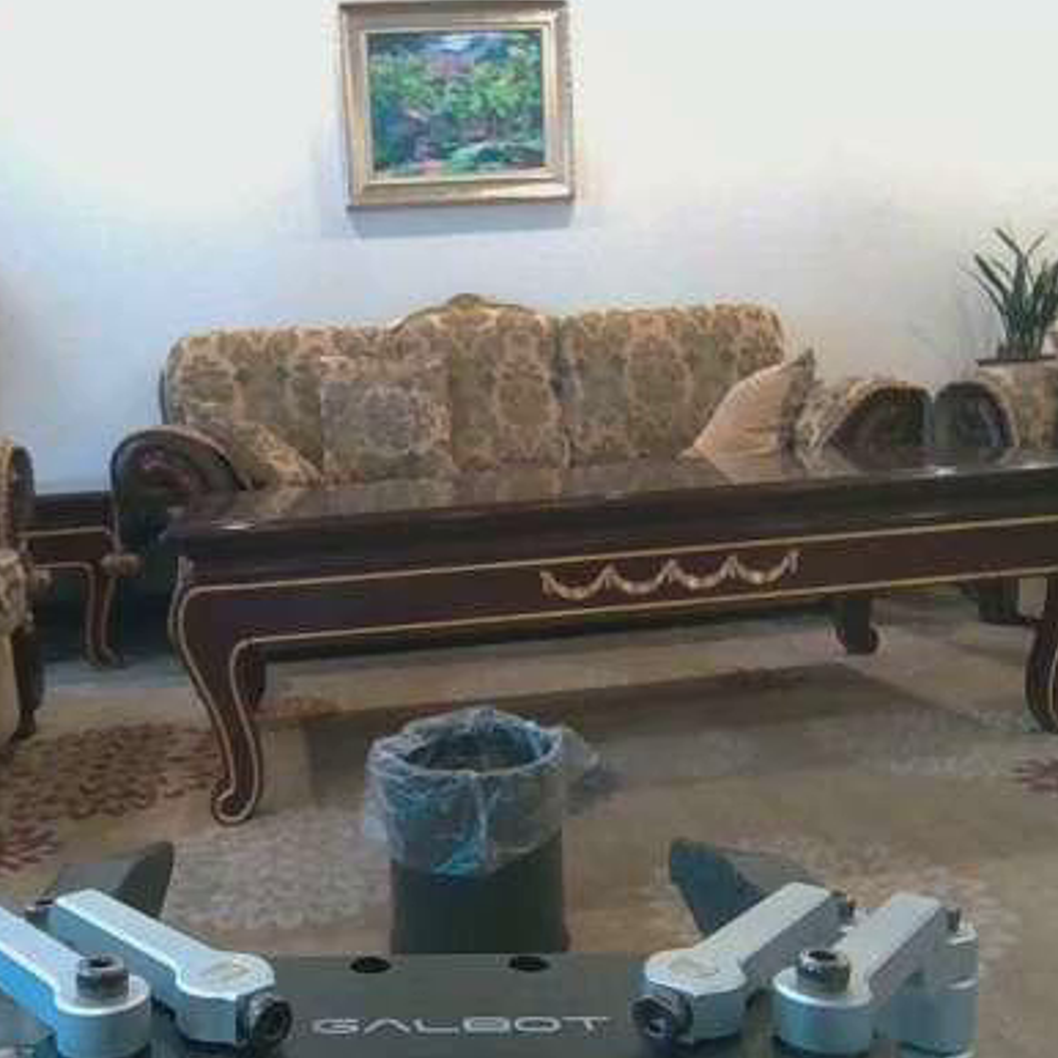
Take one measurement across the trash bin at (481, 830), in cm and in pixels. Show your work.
True size ≈ 20.9 cm
Edge pixels: (382, 830), (560, 830)
Apparent size = 560 - 382 = 178 px
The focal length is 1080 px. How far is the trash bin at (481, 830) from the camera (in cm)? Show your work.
Depth = focal length · true size / apparent size = 1080 · 20.9 / 178 = 126.8 cm
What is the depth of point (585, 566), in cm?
182.7
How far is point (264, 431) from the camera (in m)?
3.07
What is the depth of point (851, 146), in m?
3.82
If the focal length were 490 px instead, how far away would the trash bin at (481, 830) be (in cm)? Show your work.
Depth = focal length · true size / apparent size = 490 · 20.9 / 178 = 57.5 cm
